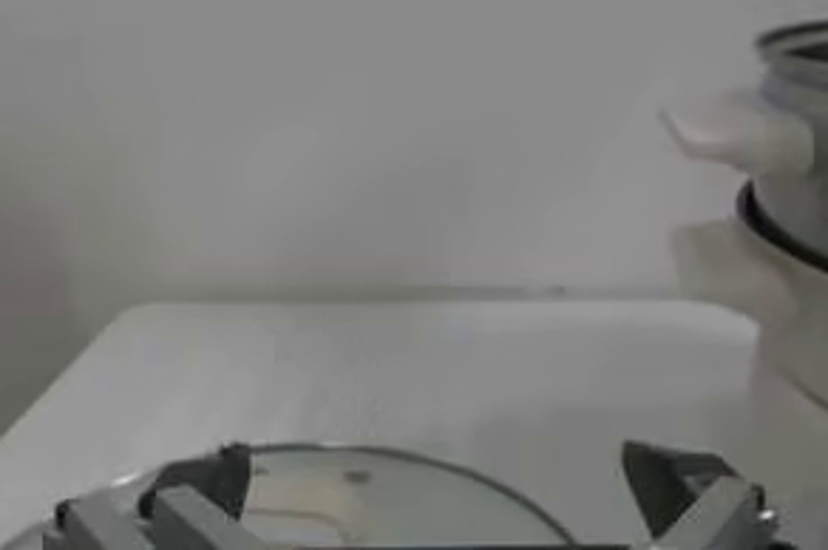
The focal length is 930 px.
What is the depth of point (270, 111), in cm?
69.6
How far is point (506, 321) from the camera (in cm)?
67.5
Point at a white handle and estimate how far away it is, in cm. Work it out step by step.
Location: (752, 137)
Edge pixels: (673, 134), (812, 134)
Size in pixels = 812 - 673 = 139 px
Physical size ≈ 4.9 cm
Depth = focal length · physical size / size in pixels = 930 · 4.9 / 139 = 32.8 cm
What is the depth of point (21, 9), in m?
0.69
